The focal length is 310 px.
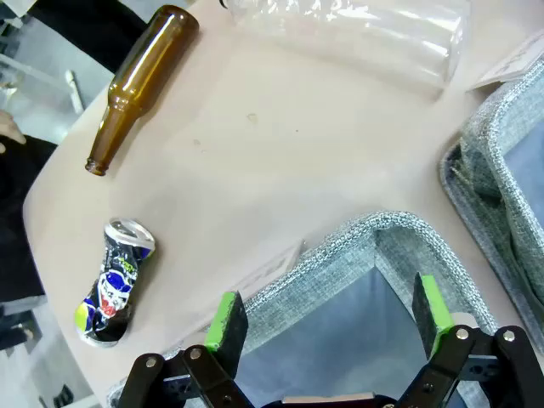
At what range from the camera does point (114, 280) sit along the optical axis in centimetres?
25.3

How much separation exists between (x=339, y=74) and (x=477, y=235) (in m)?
0.180

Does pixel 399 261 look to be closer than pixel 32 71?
Yes

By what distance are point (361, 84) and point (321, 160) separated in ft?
0.255

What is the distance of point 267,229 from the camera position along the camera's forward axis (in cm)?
25.9

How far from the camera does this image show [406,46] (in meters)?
0.237

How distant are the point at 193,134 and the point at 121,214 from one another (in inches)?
4.70

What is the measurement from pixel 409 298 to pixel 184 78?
30.1 centimetres

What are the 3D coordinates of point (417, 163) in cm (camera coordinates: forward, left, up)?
(22.8, -11.7, 3.6)

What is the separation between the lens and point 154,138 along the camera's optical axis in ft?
0.999

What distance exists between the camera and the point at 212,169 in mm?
280

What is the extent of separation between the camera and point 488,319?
0.127 metres

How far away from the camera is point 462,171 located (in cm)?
20.8

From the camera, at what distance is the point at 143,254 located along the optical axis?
252 millimetres

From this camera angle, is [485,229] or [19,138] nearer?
[485,229]

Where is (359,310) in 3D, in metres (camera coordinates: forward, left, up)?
(0.223, -0.068, -0.079)

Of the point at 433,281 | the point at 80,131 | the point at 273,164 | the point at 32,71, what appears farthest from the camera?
the point at 32,71

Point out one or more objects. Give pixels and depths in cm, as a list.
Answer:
- dark multi-coloured crushed can (115, 285): 25.2 cm
